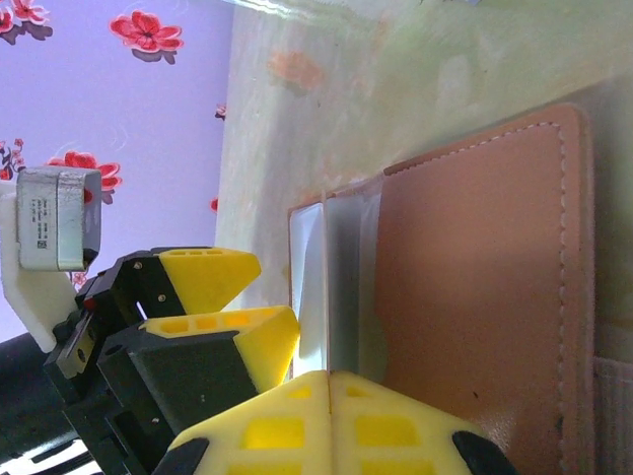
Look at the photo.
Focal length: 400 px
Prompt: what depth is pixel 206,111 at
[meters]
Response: About 0.737 m.

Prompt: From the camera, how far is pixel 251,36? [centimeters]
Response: Roughly 45.6 cm.

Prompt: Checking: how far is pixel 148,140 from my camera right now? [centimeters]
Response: It's 70.2 cm away.

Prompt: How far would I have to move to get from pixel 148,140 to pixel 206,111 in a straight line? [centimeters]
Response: Approximately 11.8 cm.

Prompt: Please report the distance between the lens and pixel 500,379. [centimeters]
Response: 7.5 cm from the camera.

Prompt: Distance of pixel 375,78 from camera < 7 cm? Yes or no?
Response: no

